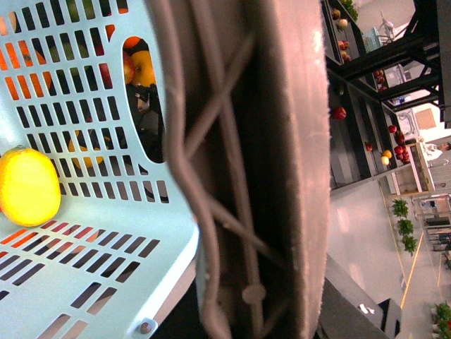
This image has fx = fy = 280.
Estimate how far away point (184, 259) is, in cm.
23.2
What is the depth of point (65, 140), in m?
0.281
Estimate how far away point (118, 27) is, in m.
0.227
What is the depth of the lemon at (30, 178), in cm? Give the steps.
Real span ≈ 7.7 cm
Endpoints: (30, 148), (30, 226)
Span in pixels = 226 − 148 = 78 px
Depth = focal length × real span ÷ span in pixels = 280 × 7.7 ÷ 78 = 27.6 cm
